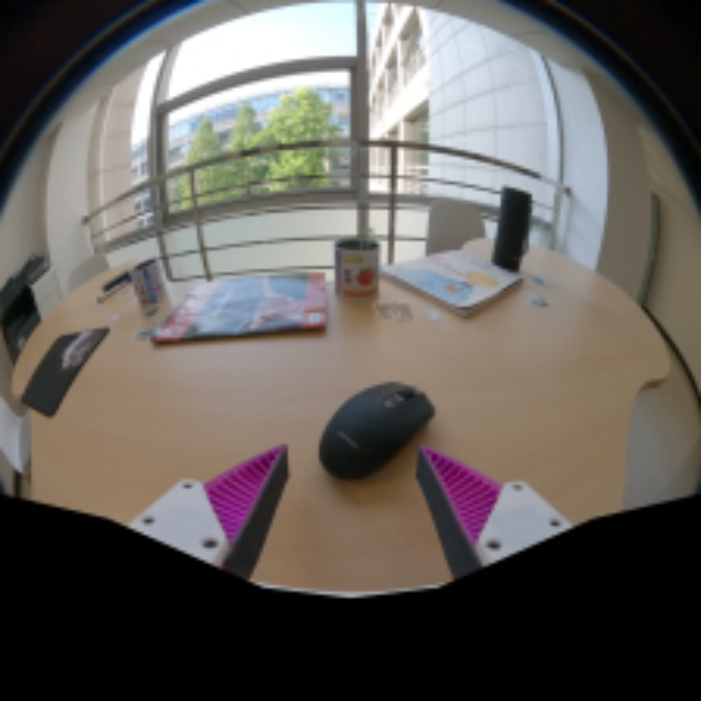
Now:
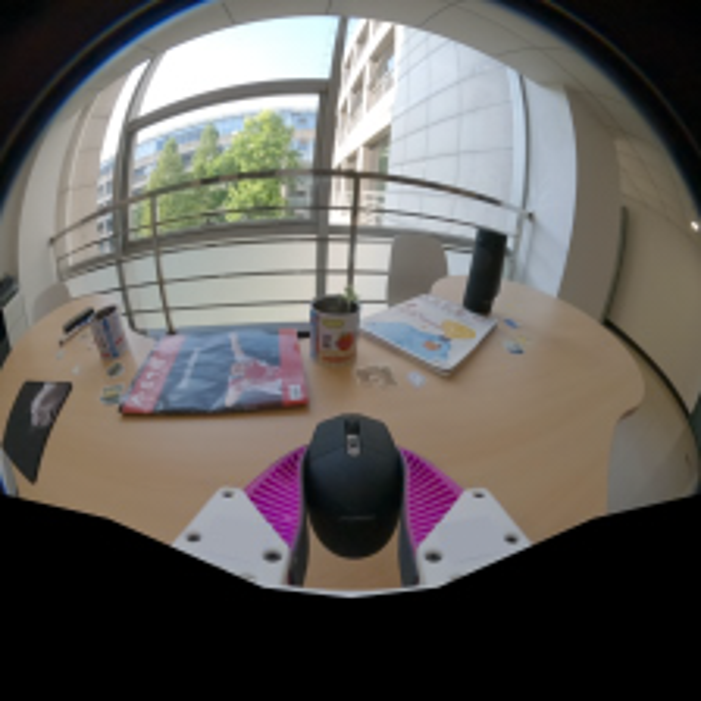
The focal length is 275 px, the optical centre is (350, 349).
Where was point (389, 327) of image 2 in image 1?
[414, 272]
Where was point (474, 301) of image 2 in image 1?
[502, 257]
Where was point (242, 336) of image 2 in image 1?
[273, 278]
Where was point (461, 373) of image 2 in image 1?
[480, 316]
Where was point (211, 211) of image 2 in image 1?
[252, 182]
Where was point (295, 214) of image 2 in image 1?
[336, 183]
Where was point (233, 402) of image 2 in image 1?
[256, 326]
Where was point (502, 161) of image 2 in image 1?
[537, 136]
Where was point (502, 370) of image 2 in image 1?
[523, 317]
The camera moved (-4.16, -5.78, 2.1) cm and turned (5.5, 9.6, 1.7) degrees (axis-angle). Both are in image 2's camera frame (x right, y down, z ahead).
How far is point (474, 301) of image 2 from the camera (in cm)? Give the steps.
In image 1: (502, 257)
Lens distortion: too large to triangulate
Depth ≈ 62.0 cm
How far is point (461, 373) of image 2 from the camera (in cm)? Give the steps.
In image 1: (480, 316)
Lens distortion: too large to triangulate
Depth ≈ 40.8 cm
